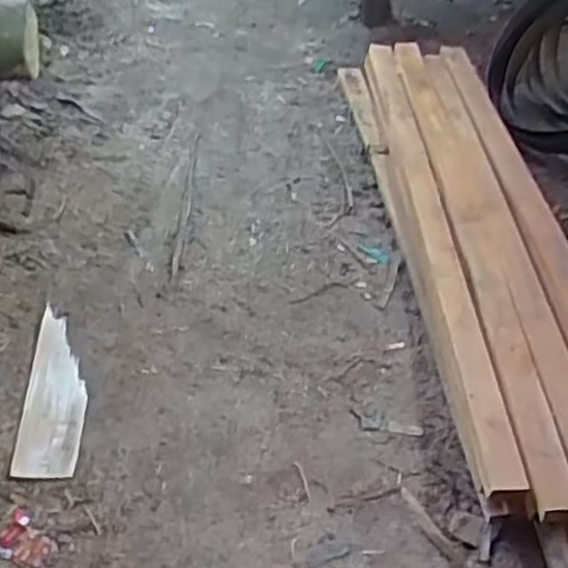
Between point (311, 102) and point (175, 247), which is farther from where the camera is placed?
point (311, 102)

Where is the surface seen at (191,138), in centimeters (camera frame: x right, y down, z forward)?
(-30.1, -47.8, 262.7)

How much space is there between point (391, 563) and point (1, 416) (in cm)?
95.9

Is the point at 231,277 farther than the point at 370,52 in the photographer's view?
No

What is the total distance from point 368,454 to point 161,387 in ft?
1.720

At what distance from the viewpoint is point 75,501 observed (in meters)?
1.689

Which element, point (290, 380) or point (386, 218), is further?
point (386, 218)

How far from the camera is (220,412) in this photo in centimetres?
181.0

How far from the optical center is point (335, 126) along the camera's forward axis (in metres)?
2.605

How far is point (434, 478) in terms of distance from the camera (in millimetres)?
1670

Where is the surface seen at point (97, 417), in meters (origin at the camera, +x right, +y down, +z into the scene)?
(-0.432, 0.311, 1.810)

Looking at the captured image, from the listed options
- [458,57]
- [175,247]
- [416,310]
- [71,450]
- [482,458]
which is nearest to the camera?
[482,458]

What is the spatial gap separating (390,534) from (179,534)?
0.453m

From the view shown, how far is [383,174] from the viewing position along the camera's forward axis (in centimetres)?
236.4

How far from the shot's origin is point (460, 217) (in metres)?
2.068

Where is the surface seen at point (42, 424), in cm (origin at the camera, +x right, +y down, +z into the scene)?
(-56.1, 33.0, 182.3)

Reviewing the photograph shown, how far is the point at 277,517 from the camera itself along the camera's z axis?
1.658m

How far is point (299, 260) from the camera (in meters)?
2.144

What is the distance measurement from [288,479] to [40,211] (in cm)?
110.5

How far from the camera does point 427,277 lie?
74.78 inches

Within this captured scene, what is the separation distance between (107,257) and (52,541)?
80.2 centimetres

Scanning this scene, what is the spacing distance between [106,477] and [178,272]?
61.7cm

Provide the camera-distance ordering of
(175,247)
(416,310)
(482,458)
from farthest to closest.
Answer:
(175,247)
(416,310)
(482,458)
